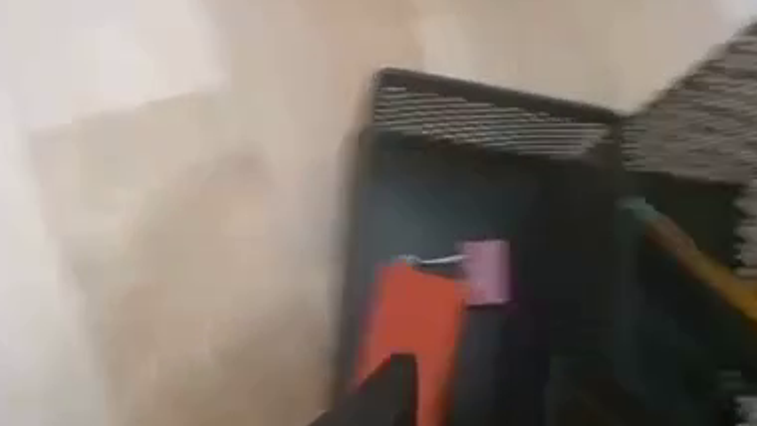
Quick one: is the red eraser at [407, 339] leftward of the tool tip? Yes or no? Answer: yes
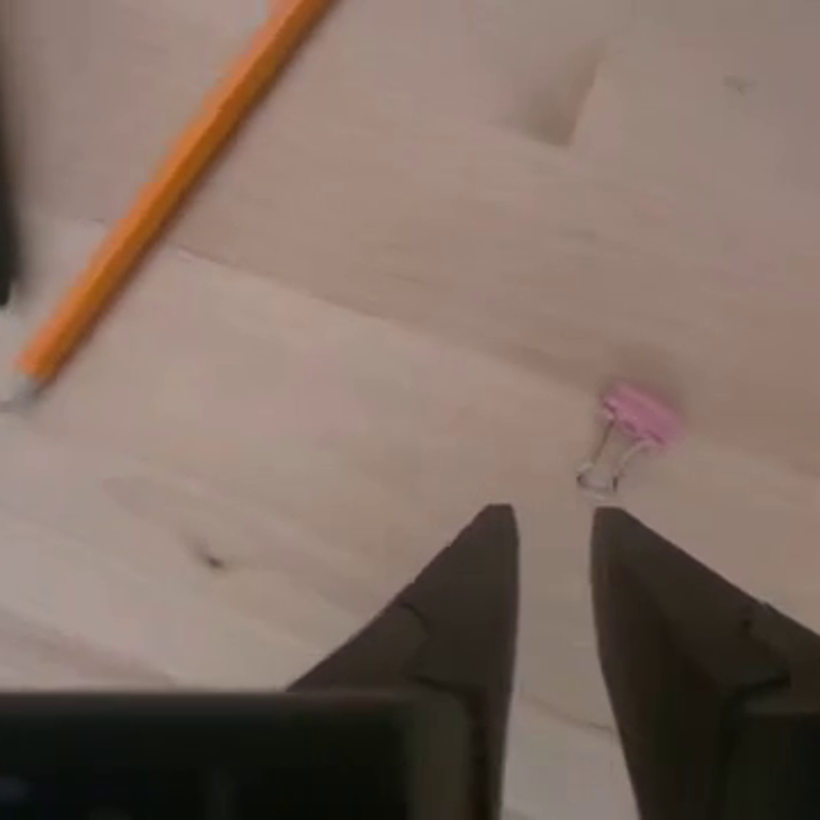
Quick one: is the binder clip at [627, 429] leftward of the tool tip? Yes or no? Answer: no
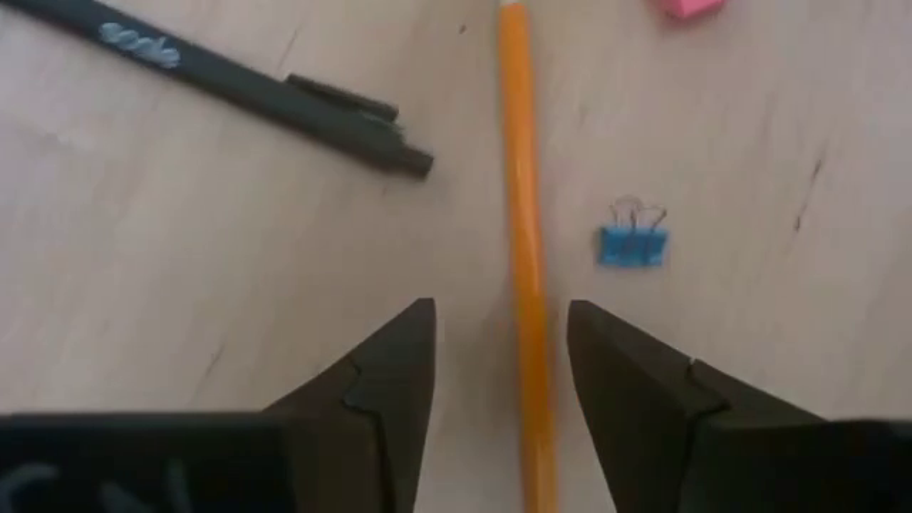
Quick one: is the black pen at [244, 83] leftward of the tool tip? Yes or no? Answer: yes
